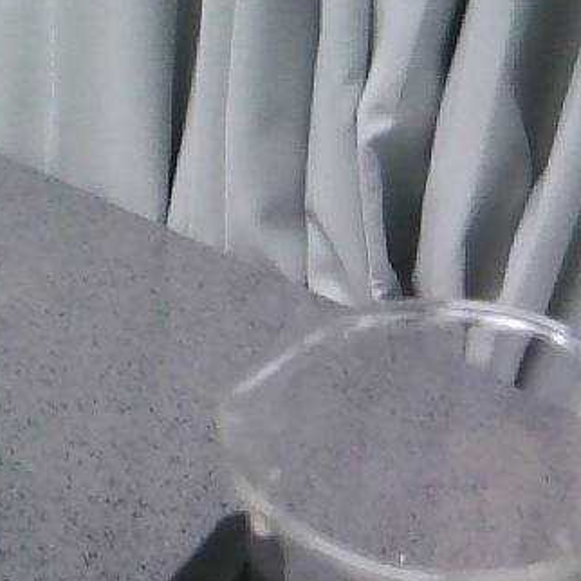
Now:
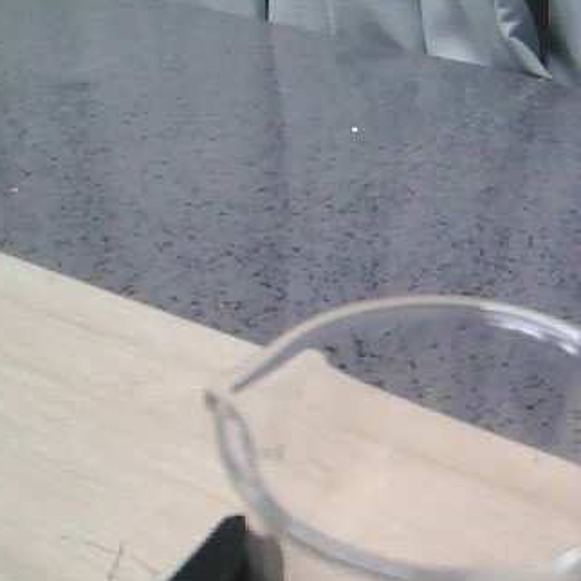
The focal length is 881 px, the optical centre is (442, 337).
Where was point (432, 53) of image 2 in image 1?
[311, 289]
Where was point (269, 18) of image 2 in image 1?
[168, 225]
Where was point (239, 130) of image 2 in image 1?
[146, 397]
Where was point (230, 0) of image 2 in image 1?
[134, 203]
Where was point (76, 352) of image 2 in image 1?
out of view
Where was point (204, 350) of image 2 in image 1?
out of view
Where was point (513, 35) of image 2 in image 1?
[381, 298]
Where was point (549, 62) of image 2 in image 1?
hidden
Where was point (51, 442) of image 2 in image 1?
out of view
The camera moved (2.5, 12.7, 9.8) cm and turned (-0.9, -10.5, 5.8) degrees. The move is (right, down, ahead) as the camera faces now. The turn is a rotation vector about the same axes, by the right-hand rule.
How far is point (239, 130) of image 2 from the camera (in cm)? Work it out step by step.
In image 1: (146, 397)
Lens distortion: small
Without the rotation = (146, 397) rotated by (0.9, 10.5, -5.8) degrees = (323, 401)
Disparity in y = 401 - 130 = 271 px
Pixels from centre = 401 - 337 = 64 px
Depth = (focal length * move down - pixels from centre * move ahead) / disparity = (881 * 12.7 - 64 * 9.8) / 271 = (11188.7 - 627.2) / 271 = 10561.5 / 271 = 39.0 cm
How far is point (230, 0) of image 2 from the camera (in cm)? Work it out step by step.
In image 1: (134, 203)
Lens distortion: small
Without the rotation = (134, 203) rotated by (0.9, 10.5, -5.8) degrees = (293, 218)
Disparity in y = 218 - 0 = 218 px
Pixels from centre = 218 - 337 = -119 px
Depth = (focal length * move down - pixels from centre * move ahead) / disparity = (881 * 12.7 - (-119) * 9.8) / 218 = (11188.7 - (-1166.2)) / 218 = 12354.9 / 218 = 56.7 cm
